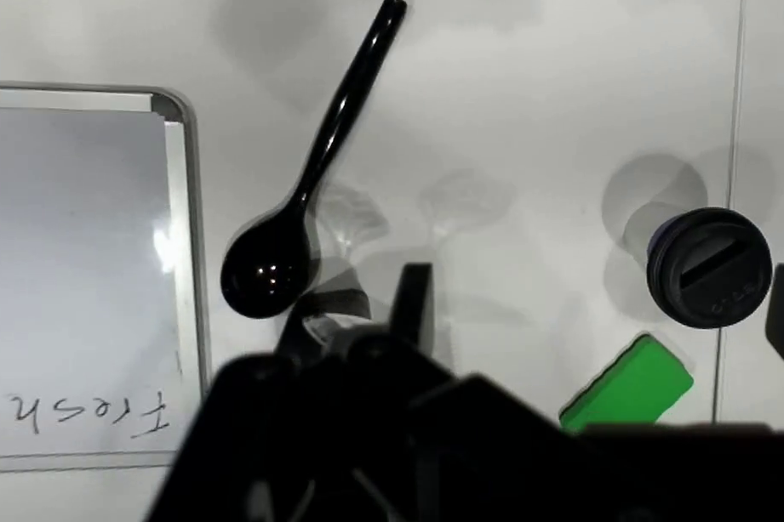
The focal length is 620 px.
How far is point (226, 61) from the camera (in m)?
0.42
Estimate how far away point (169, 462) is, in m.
0.48
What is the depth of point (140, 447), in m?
0.47
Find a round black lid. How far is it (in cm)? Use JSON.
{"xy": [710, 261], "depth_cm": 38.4}
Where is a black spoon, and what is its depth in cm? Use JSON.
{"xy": [267, 261], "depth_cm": 43.4}
